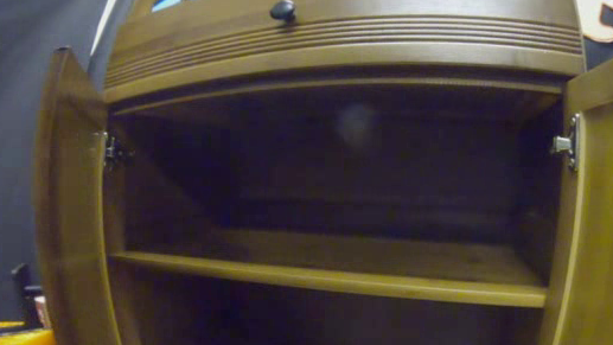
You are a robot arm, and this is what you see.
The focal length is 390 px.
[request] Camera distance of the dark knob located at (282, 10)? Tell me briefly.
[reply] 36.7 centimeters.
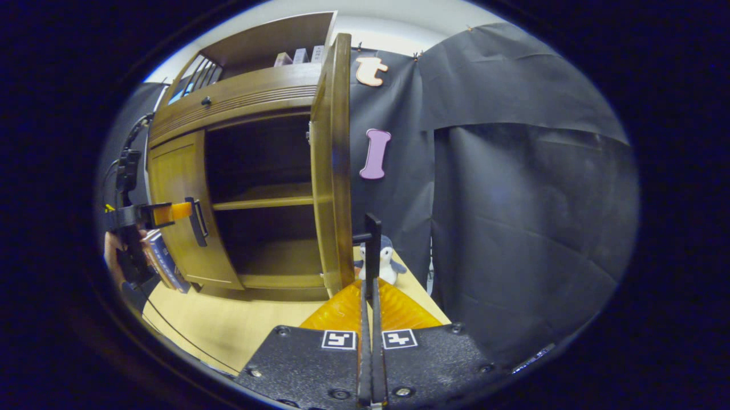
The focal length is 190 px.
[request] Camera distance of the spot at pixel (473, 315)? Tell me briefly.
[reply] 58.0 centimeters.
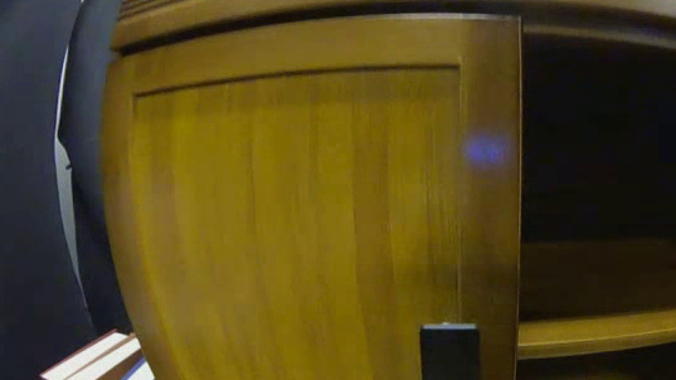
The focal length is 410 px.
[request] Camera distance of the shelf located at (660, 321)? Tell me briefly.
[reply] 18.5 centimeters.
